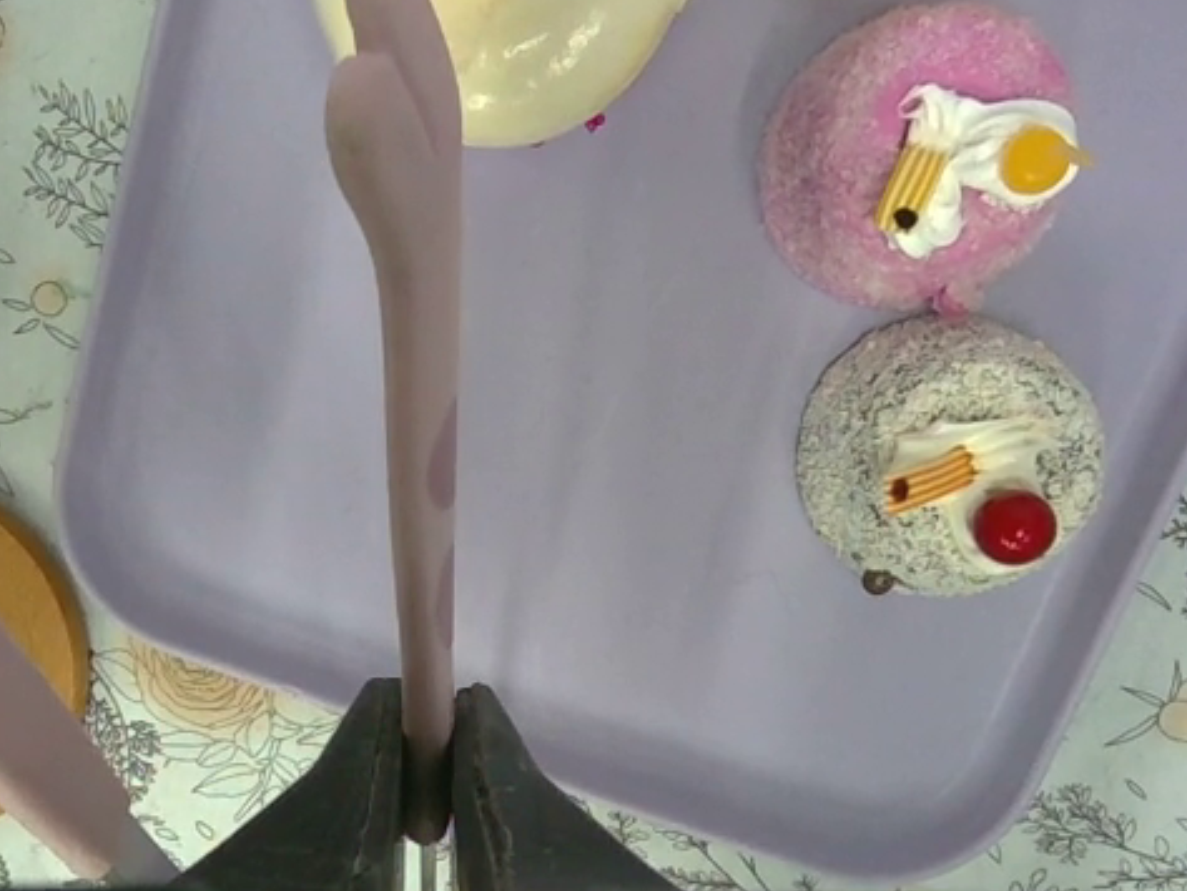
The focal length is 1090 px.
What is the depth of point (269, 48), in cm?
22.6
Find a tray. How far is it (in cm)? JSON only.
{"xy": [814, 719], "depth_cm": 23.8}
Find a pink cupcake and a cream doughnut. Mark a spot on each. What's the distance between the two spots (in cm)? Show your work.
Pink cupcake: at (917, 154), depth ≈ 18.3 cm
Cream doughnut: at (555, 28), depth ≈ 19.0 cm
Offset in the image plane ≈ 6.5 cm
Depth offset = 19.0 - 18.3 = 0.7 cm
Total distance = sqrt(offset in the image plane^2 + depth offset^2) = sqrt(6.5^2 + 0.7^2) = 6.5 cm
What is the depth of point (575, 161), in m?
0.222
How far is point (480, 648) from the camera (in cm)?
24.7
